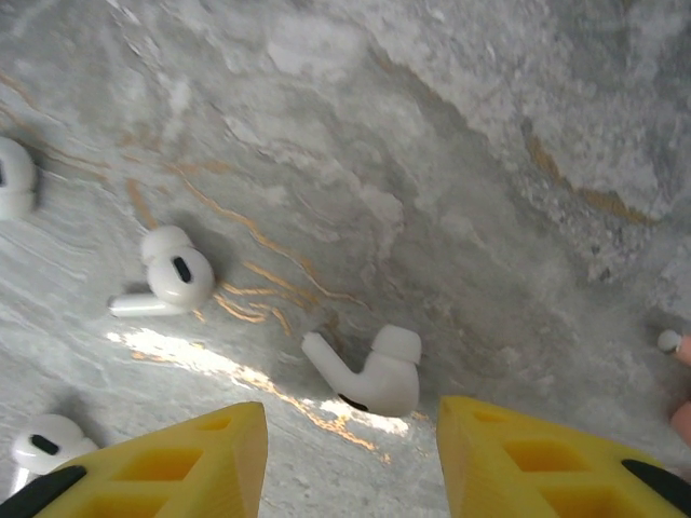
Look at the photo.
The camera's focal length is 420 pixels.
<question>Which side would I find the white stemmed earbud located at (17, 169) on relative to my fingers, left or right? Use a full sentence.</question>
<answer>With respect to the fingers, the white stemmed earbud located at (17, 169) is located on the left.</answer>
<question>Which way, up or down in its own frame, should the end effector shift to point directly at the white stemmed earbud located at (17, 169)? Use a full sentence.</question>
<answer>For pointing at the white stemmed earbud located at (17, 169), the required vertical shift in the tool frame is up.</answer>
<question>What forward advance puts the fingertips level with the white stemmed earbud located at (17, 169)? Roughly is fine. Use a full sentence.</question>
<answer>Along the gripper's pointing direction, the white stemmed earbud located at (17, 169) lies ahead of the fingertips by 4 cm.</answer>
